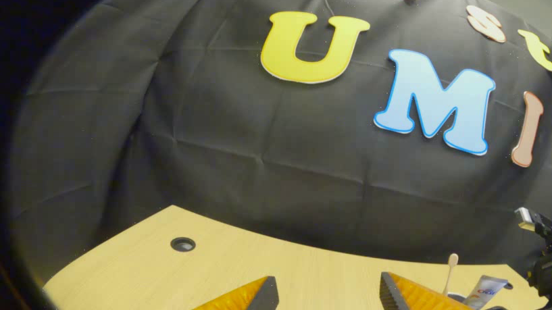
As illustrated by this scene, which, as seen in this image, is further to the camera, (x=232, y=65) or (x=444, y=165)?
(x=232, y=65)

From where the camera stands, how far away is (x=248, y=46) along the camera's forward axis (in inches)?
29.00

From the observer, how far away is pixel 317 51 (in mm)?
693

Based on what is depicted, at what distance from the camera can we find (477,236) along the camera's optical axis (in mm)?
504

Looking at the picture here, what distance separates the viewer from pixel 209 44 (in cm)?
77.5

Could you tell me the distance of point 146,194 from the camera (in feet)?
2.774

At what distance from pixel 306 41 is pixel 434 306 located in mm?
856

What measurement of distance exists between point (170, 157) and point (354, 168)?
0.692 m

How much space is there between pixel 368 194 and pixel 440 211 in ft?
0.948

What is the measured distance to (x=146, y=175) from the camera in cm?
83.8

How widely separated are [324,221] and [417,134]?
45.0cm

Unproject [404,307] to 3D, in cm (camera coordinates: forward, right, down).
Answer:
(6.9, 6.0, 8.8)

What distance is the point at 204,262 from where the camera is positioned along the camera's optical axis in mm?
394

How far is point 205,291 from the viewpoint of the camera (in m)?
0.303

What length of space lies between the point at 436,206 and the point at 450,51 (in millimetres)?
691

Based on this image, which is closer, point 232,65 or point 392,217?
point 392,217

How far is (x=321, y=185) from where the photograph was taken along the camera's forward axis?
665mm

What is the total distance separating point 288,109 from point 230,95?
0.225m

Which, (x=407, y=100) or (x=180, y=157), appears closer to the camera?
(x=407, y=100)

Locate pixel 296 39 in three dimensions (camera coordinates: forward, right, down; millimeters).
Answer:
(702, 49, -491)

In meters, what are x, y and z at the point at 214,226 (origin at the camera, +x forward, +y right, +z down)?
(0.566, -0.182, 0.220)
